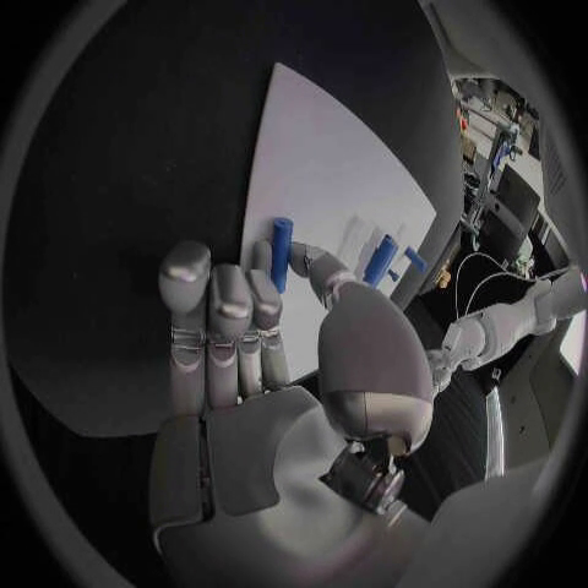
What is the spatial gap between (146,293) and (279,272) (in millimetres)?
110

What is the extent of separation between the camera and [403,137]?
119 millimetres

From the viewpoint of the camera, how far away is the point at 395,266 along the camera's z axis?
0.264 metres

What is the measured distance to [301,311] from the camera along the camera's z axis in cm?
20.0

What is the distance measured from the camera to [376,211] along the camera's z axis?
0.160 meters

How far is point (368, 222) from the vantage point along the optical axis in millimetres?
164

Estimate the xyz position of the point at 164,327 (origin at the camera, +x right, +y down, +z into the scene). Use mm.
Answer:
(-115, 26, 125)

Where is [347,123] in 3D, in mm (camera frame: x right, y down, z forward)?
(43, -100, 92)

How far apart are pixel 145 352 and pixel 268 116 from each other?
0.636 ft

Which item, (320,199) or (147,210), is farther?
(320,199)

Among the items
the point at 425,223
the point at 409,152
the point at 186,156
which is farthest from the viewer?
the point at 425,223

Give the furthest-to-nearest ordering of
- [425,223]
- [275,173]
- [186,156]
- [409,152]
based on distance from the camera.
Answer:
1. [425,223]
2. [409,152]
3. [275,173]
4. [186,156]

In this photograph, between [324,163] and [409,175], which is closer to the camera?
[324,163]

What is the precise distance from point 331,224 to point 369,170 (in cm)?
5.6

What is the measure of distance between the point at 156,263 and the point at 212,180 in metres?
0.063

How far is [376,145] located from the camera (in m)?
0.112

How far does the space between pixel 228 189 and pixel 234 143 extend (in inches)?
0.92

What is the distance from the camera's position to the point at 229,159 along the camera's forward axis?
0.083 m

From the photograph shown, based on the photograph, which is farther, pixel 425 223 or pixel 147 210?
pixel 425 223

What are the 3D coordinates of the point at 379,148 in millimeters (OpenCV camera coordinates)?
(82, -105, 115)

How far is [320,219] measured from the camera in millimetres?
135

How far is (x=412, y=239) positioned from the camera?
24.9cm

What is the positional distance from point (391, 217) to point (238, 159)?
7.39 inches
